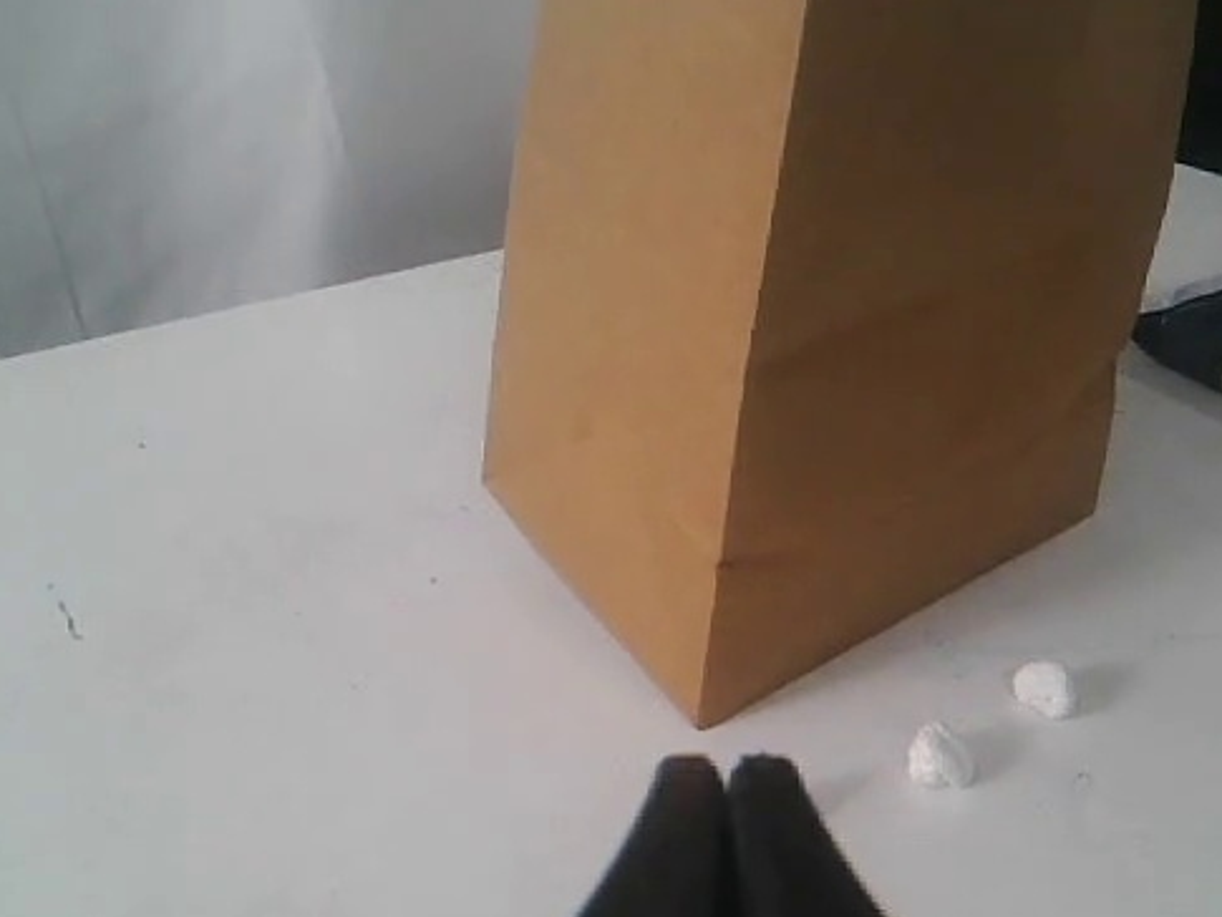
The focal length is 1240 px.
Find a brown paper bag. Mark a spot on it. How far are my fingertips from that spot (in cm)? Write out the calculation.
Where the fingertips would meet: pixel (724, 845), depth ≈ 12.0 cm
Brown paper bag: pixel (837, 212), depth ≈ 29.9 cm
Ahead = object depth − fingertip depth = 29.9 − 12.0 = 17.9 cm
Right of the fingertips ≈ 3.0 cm
Down from the fingertips ≈ -10.5 cm
Straight-line distance = √(ahead² + right² + down²) = √(17.9² + 3.0² + (-10.5)²) = 21.0 cm
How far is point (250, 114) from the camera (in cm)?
74.7
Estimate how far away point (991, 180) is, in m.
0.345
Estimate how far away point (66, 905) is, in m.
0.339
